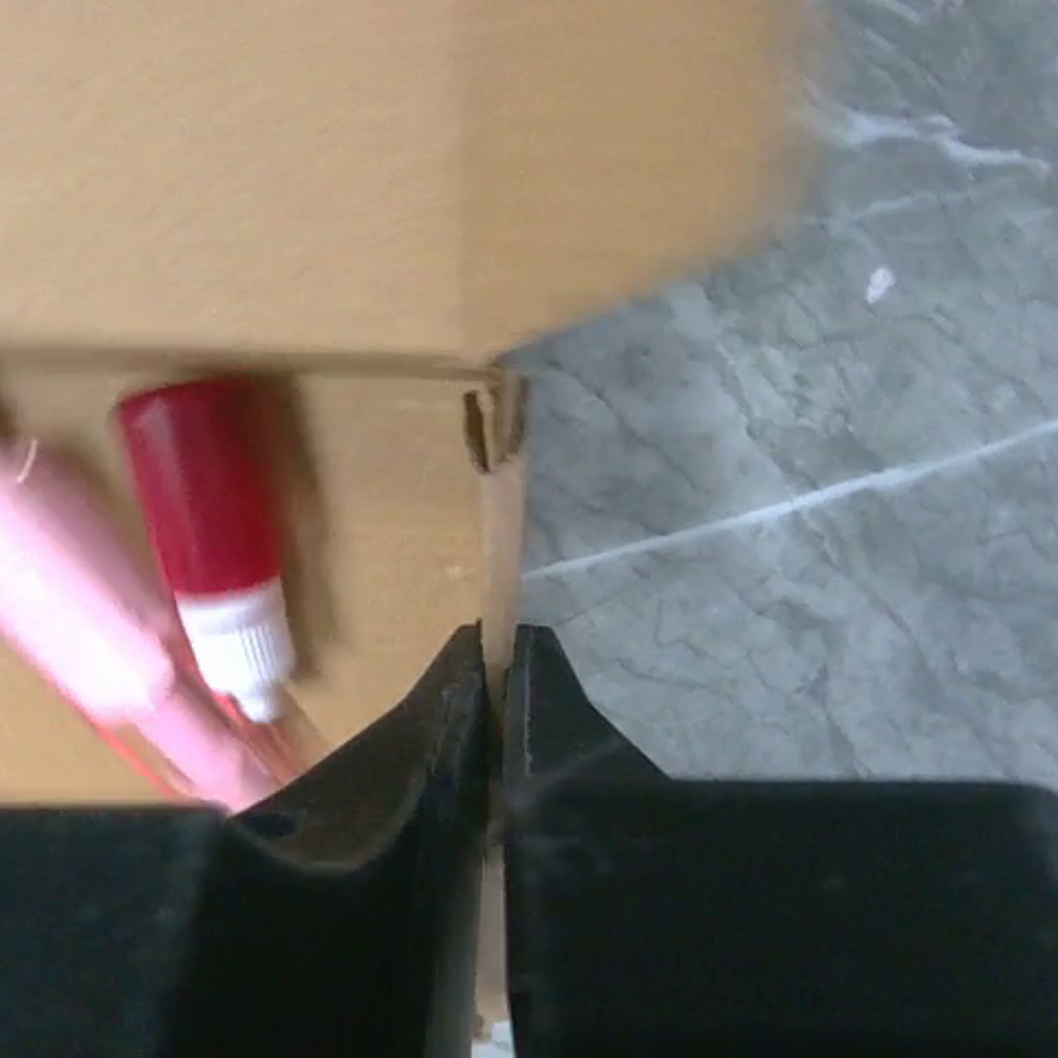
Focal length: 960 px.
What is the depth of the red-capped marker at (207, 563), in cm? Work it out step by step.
Real span ≈ 2.0 cm
Edges: (163, 574), (284, 546)
Span in pixels = √((284 - 163)² + (574 - 546)²) = 124 px
Distance = focal length · real span / span in pixels = 960 · 2.0 / 124 = 15.5 cm
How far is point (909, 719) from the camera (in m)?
0.187
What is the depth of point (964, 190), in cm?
15.5
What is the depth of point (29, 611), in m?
0.163
